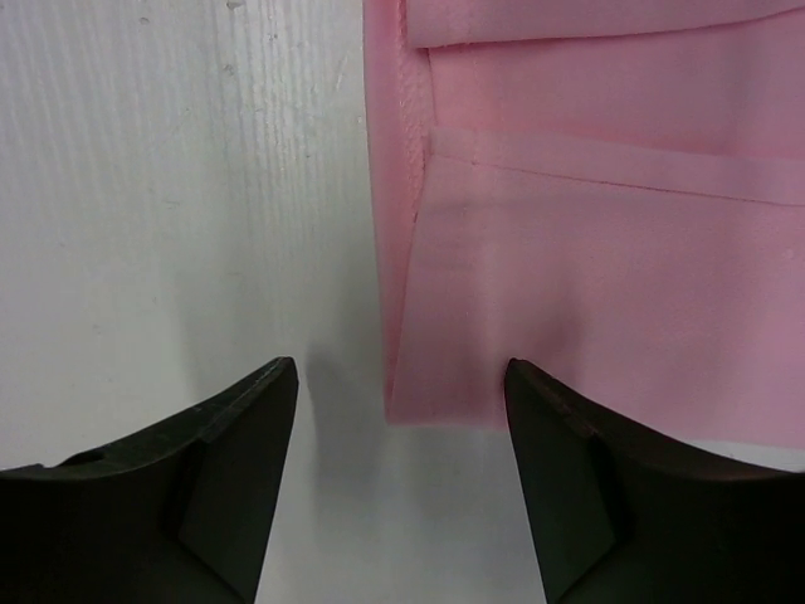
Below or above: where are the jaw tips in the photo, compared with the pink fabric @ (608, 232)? below
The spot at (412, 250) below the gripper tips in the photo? no
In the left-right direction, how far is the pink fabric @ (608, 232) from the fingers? right 59 mm
